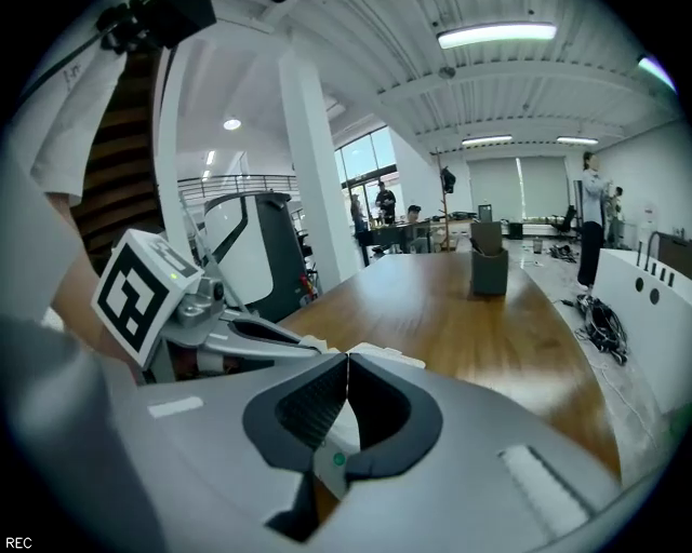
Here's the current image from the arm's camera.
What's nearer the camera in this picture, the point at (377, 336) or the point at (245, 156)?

the point at (377, 336)

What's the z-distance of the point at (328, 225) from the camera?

1.001 metres

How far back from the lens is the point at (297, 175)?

1.016 metres

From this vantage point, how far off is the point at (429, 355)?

0.205 metres

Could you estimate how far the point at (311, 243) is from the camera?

1.163 metres

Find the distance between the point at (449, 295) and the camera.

0.349 metres

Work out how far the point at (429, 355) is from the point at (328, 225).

0.935 metres

